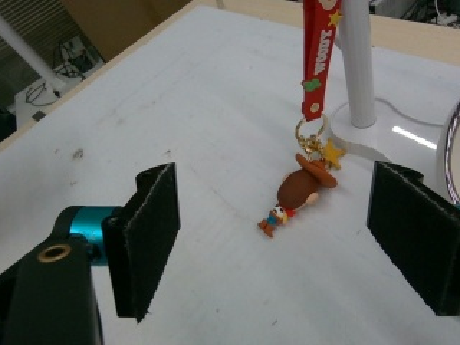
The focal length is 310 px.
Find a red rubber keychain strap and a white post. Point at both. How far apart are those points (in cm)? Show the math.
Red rubber keychain strap: pixel (322, 29), depth ~ 18.8 cm
White post: pixel (354, 25), depth ~ 19.9 cm
Offset in the image plane ~ 2.4 cm
Depth offset = 19.9 - 18.8 = 1.1 cm
Straight-line distance = sqrt(offset in the image plane**2 + depth offset**2) = sqrt(2.4**2 + 1.1**2) = 2.6 cm
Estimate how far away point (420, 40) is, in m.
0.345
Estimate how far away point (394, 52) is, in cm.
33.1
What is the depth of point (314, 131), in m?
0.299
